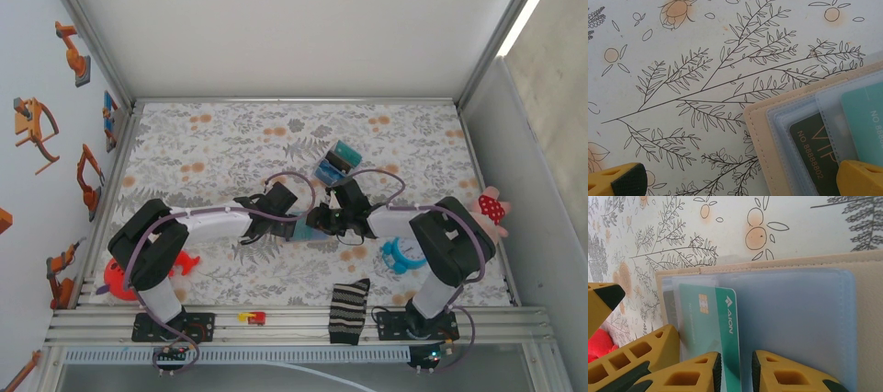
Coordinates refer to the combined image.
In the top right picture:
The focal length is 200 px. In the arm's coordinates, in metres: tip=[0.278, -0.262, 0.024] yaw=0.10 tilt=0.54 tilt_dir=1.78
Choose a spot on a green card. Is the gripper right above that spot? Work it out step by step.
Green card: at (875, 118)
Where the gripper would land: (743, 163)
Gap right in the picture: about 0.065 m
Gap up in the picture: about 0.024 m
Picture right, in the arm's axes = (cos(yaw), sin(yaw)) = (cos(0.10), sin(0.10)) = (0.995, 0.100)
Picture up, in the arm's axes = (-sin(yaw), cos(yaw)) = (-0.100, 0.995)
Move = gap right * picture right + gap up * picture up = 0.065 * (0.995, 0.100) + 0.024 * (-0.100, 0.995) = (0.062, 0.030) m
New position = tip + move = (0.278, -0.262) + (0.062, 0.030) = (0.340, -0.232) m
Length of the move = sqrt(0.062^2 + 0.030^2) = 0.069 m
Lined up (within 0.02 m)? 0.069 >= 0.02, so no
